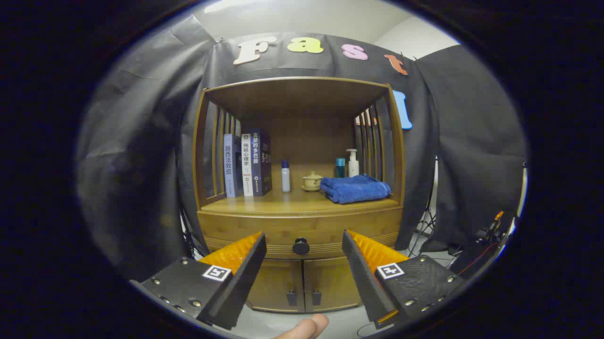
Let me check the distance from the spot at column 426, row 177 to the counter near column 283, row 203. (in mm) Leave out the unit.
945

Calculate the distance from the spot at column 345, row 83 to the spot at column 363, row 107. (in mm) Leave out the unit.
218

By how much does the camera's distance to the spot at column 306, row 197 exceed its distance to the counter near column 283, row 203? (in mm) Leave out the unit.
78

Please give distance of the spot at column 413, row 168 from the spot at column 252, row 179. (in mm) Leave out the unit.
881

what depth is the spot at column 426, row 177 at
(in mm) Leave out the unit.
791

